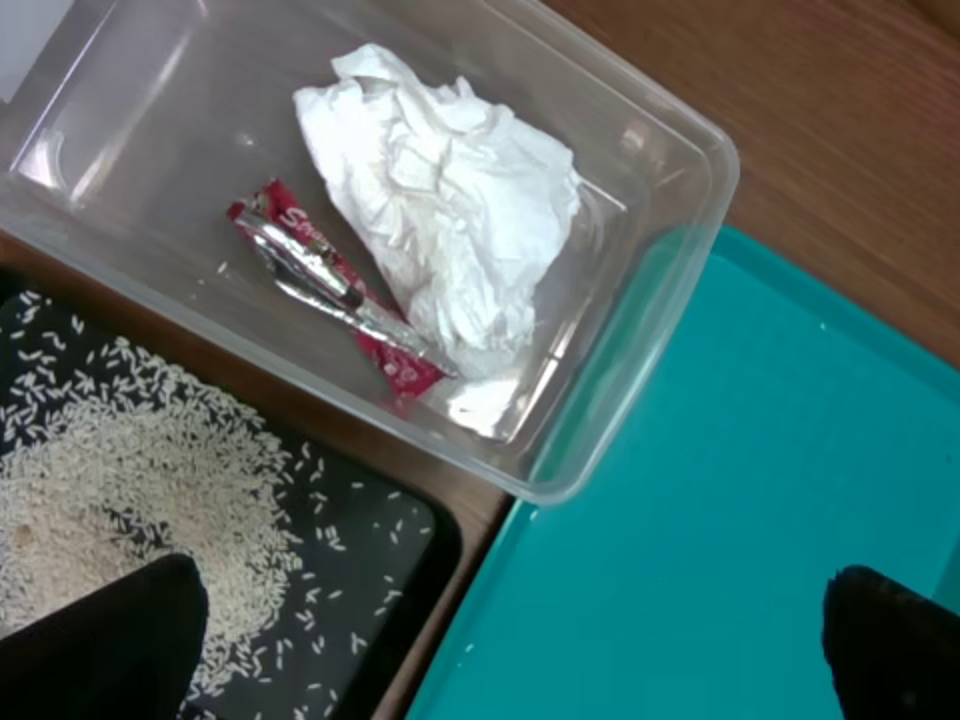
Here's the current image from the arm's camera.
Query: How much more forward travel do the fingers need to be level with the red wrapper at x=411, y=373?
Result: Still 23.4 cm.
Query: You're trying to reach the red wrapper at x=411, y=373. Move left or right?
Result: Left, judging by the image.
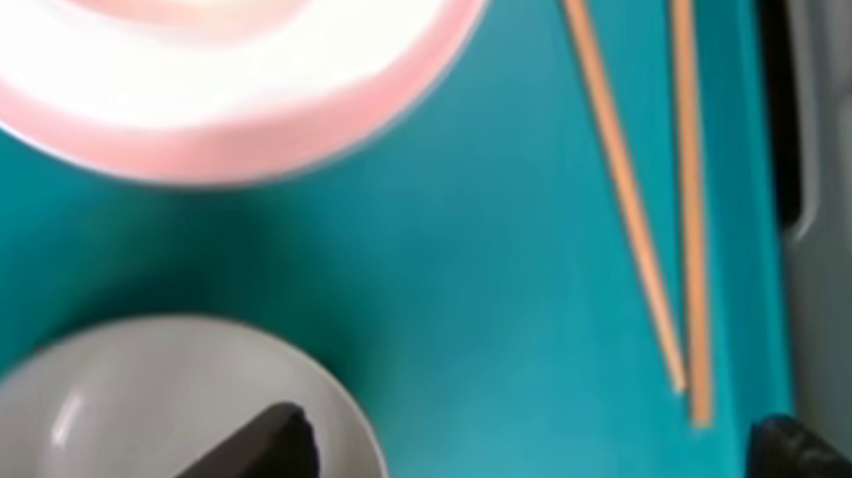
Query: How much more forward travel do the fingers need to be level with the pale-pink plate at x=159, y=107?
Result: Still 16.6 cm.
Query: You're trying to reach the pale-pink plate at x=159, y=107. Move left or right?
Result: Left, judging by the image.
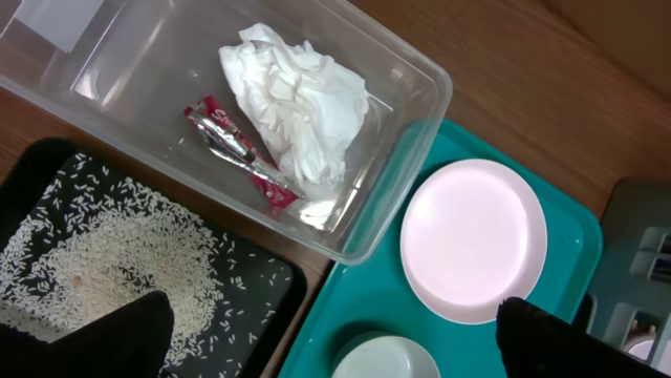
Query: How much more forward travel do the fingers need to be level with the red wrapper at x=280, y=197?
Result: Still 23.3 cm.
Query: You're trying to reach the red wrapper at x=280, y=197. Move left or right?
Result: Left, judging by the image.
